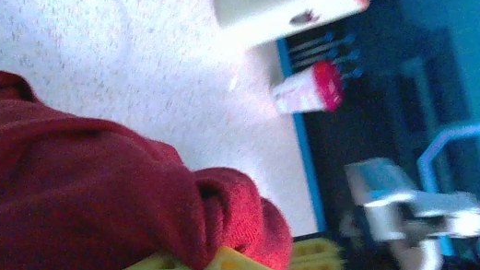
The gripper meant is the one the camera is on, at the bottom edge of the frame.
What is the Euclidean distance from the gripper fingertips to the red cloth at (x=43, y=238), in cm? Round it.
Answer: around 5 centimeters
